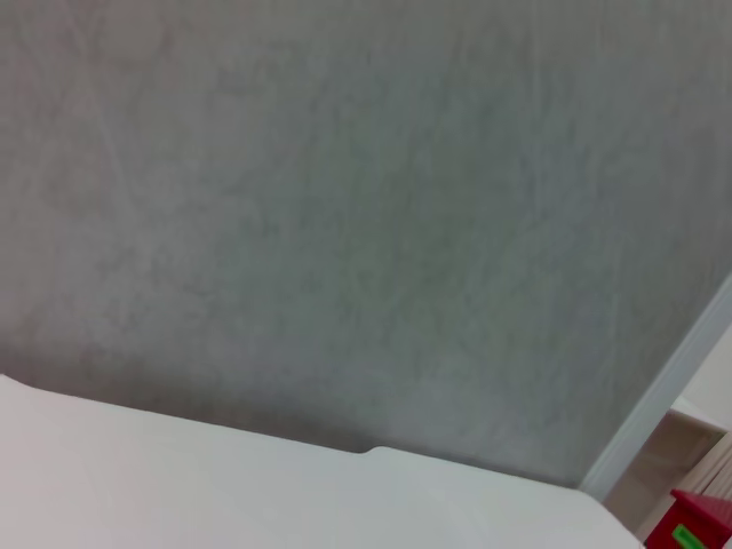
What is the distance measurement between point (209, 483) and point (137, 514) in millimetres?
73

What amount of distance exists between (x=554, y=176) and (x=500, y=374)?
0.227 meters

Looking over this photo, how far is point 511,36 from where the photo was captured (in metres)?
0.537

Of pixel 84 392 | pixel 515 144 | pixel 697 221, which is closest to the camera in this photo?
pixel 84 392

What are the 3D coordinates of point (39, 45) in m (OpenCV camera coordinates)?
(-0.178, -0.130, 0.394)

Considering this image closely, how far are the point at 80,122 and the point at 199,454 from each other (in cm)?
24.9

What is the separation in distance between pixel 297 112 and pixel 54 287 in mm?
206

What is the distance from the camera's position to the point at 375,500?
1.990 feet

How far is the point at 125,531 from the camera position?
410mm

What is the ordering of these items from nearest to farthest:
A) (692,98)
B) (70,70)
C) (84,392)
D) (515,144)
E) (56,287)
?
(70,70)
(56,287)
(84,392)
(515,144)
(692,98)

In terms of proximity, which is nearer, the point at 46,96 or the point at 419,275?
the point at 46,96

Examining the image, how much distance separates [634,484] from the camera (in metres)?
2.079

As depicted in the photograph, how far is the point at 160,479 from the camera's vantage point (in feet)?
1.538

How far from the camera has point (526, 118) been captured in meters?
0.585

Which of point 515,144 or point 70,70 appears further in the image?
point 515,144

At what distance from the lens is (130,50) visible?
1.370ft

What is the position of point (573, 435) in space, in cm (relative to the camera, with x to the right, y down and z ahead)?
(26.2, 19.2, 85.5)

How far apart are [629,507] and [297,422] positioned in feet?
5.850

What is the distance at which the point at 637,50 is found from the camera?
0.598m

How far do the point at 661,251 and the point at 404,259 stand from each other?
0.316 metres

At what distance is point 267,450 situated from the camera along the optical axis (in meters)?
0.580

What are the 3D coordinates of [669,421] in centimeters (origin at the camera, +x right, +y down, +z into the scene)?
(88.4, 40.9, 199.9)
